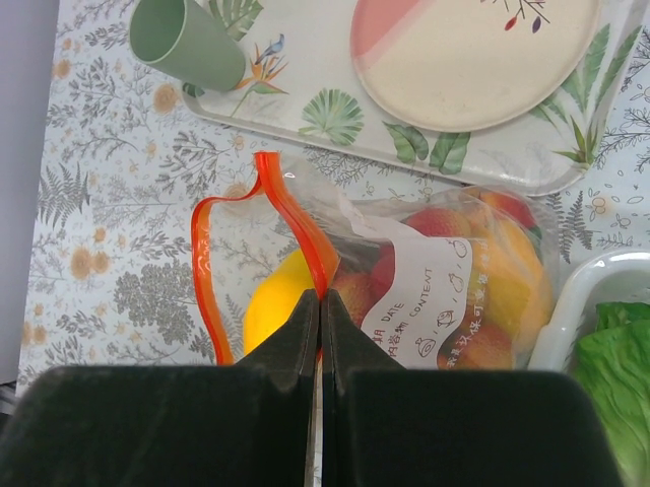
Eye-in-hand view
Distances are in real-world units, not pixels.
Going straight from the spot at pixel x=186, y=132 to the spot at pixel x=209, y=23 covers 146 mm.
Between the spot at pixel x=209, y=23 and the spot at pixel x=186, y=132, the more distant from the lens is the spot at pixel x=186, y=132.
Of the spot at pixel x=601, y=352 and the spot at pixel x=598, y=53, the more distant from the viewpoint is the spot at pixel x=598, y=53.
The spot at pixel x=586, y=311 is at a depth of 291 mm.
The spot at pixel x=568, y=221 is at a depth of 332 mm.
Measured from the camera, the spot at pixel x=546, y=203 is 339 mm away.
